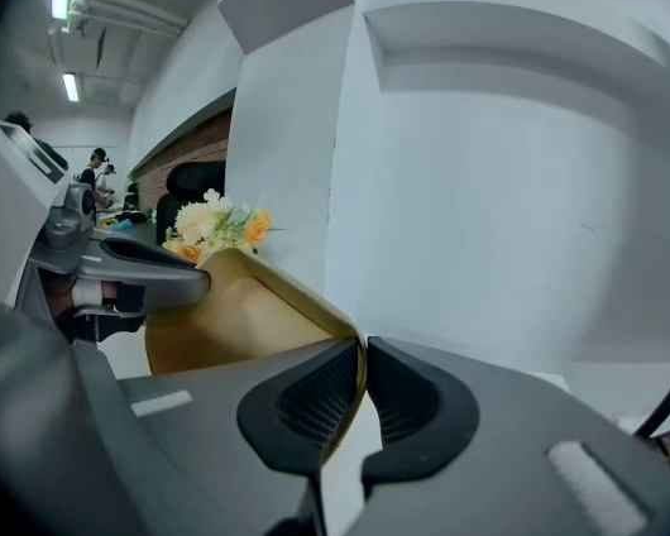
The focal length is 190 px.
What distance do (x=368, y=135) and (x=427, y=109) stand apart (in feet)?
0.568

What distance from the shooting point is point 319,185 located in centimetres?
34.3

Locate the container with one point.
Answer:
(238,316)

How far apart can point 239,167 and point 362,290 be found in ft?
1.646

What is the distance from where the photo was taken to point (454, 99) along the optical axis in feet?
0.988

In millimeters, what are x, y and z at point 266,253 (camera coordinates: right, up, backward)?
(-173, 34, -473)

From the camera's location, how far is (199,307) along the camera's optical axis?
162 mm

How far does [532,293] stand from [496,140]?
0.390m

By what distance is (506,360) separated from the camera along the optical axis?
1.331 ft

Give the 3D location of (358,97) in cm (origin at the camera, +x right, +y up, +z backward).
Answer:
(4.0, 36.0, -31.2)

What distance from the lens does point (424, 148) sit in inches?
15.02

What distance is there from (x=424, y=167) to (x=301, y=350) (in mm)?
477

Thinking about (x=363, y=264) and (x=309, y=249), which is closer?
(x=309, y=249)

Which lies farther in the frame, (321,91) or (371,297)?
(371,297)

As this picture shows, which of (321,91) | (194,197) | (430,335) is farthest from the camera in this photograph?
(194,197)

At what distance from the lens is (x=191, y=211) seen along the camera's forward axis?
260mm

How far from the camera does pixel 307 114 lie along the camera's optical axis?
317mm

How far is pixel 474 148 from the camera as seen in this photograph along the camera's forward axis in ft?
1.049
